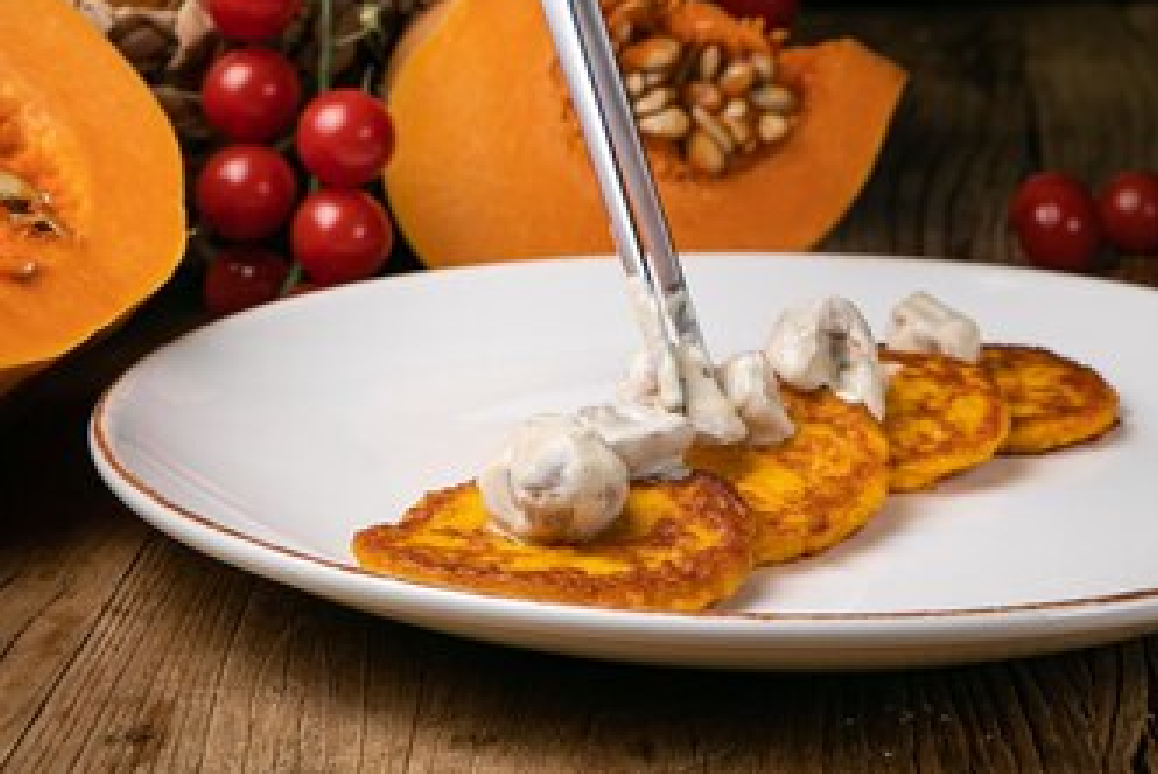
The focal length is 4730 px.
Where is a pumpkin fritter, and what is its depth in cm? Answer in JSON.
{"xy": [599, 572], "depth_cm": 101.2}
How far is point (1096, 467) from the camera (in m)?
1.115
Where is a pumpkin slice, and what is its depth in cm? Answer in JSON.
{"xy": [540, 159], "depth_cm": 128.3}
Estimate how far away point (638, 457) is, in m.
1.046
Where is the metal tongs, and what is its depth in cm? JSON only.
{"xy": [589, 57], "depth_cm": 110.6}
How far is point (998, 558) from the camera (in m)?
1.067
